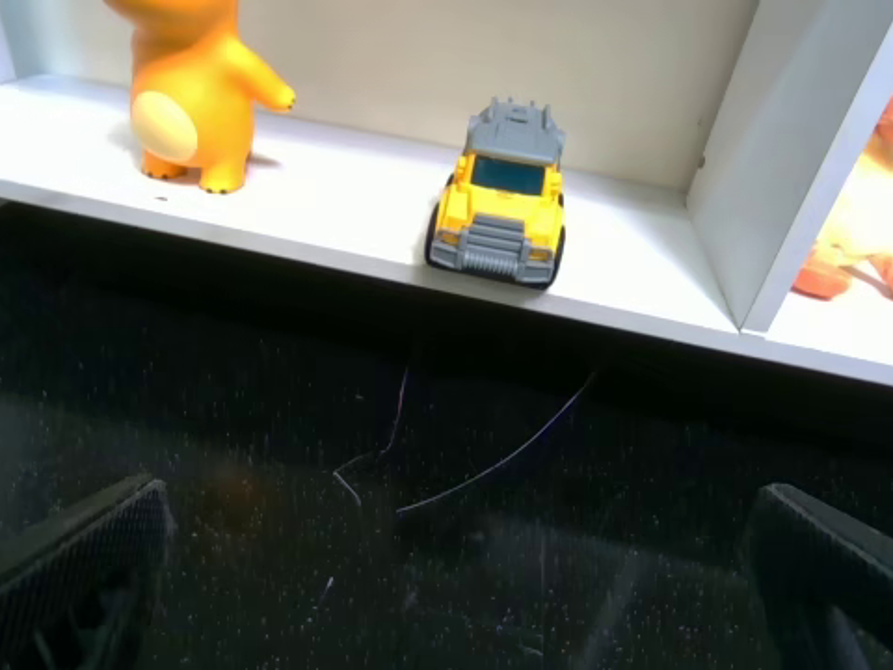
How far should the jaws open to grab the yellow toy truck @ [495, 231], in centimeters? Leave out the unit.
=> 5.1
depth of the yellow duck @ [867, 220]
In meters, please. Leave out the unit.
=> 0.325
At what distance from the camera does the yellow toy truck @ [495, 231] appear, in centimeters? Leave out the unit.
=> 26.2
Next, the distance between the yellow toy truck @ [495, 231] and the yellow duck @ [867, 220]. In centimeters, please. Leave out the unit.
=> 22.0
